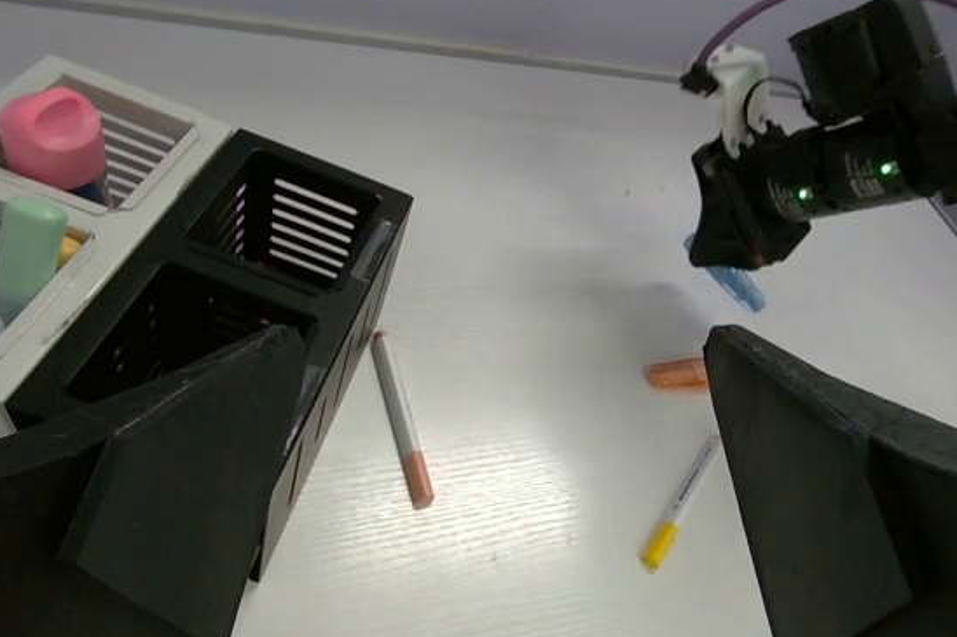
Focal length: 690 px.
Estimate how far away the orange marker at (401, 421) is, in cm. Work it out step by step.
Physical size: about 12.2 cm
Edge pixels: (377, 332), (425, 507)
Size in pixels = sqrt((425 - 377)^2 + (507 - 332)^2) = 181 px
Distance from the camera = focal length * physical size / size in pixels = 690 * 12.2 / 181 = 46.5 cm
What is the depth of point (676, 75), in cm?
86.3
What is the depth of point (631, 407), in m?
0.510
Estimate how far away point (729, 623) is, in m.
0.430
